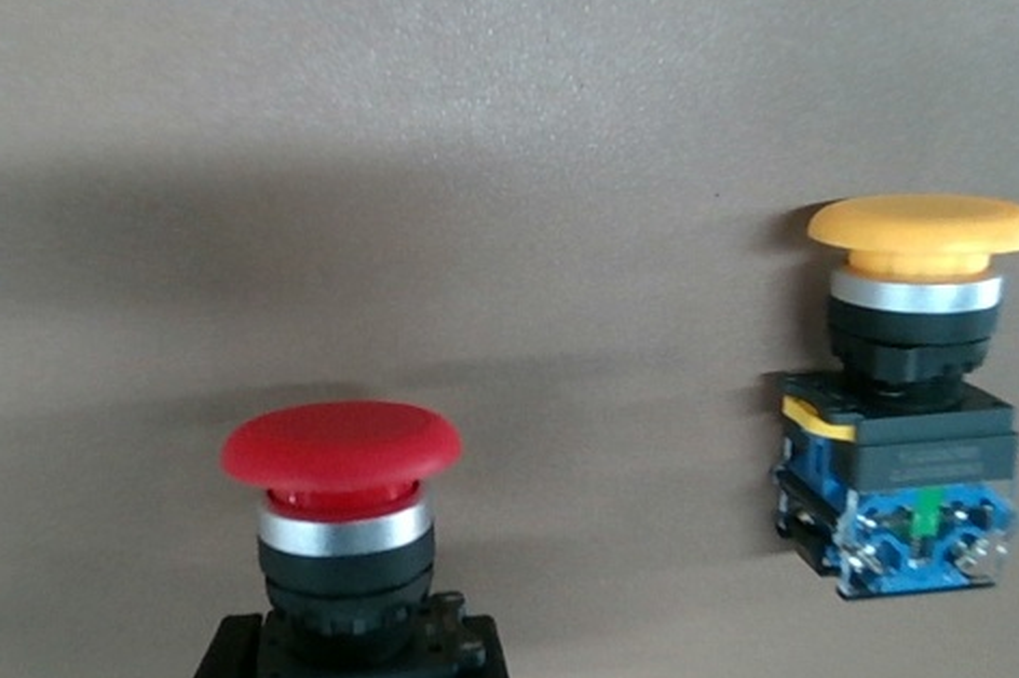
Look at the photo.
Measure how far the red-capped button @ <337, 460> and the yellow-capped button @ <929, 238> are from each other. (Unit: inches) 4.4 in.
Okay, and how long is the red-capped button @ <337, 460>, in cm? 3.8 cm.
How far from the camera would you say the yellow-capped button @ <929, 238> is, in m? 0.147 m.
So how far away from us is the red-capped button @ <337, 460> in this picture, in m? 0.127 m.
